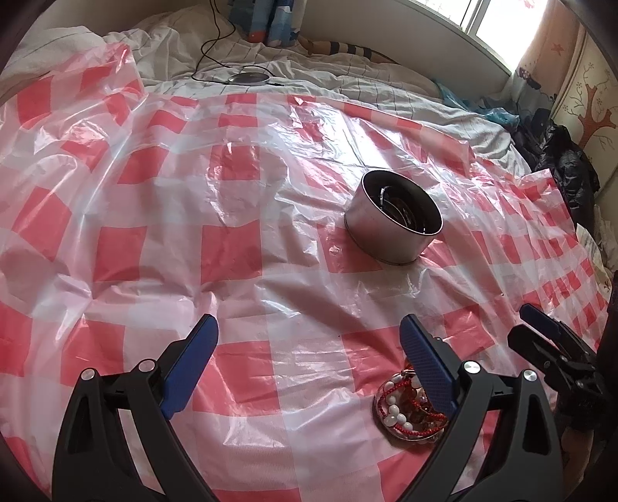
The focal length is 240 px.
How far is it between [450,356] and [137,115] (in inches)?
17.29

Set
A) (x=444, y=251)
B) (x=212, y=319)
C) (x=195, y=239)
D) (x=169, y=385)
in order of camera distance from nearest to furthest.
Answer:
(x=169, y=385) → (x=212, y=319) → (x=195, y=239) → (x=444, y=251)

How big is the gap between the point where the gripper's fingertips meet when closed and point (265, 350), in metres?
0.052

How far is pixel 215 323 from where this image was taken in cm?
11.0

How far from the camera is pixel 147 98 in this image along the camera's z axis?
28.0 centimetres

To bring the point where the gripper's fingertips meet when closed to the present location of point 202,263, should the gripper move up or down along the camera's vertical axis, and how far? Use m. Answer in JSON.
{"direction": "up", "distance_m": 0.024}

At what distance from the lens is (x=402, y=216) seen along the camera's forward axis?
0.827ft

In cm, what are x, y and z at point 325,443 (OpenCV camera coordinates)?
(1.2, 12.1, 11.4)

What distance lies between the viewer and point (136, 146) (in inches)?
8.78

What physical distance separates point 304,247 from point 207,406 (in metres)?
0.148

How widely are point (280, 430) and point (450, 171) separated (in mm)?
504

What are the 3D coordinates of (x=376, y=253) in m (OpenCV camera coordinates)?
(0.068, 0.002, 0.227)

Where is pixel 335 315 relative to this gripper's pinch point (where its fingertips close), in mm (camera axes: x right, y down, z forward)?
(23, 16, 52)

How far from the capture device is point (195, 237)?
0.640ft

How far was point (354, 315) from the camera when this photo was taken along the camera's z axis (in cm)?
18.4

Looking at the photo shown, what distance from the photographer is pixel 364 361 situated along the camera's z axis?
16.7 cm

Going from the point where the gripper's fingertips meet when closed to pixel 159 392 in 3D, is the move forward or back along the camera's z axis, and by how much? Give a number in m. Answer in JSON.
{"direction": "back", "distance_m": 0.072}

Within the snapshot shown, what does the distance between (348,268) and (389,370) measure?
96 mm

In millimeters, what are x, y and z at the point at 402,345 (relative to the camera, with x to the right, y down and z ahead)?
(48, 47, 106)

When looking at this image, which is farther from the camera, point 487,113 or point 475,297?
point 487,113

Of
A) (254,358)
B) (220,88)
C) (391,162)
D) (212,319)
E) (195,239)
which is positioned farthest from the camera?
(220,88)

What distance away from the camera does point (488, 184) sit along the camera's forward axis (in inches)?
16.65

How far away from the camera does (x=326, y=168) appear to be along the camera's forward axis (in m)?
0.293

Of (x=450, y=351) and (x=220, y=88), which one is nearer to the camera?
(x=450, y=351)

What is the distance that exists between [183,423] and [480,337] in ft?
0.886

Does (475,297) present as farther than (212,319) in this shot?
Yes

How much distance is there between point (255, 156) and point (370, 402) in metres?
0.268
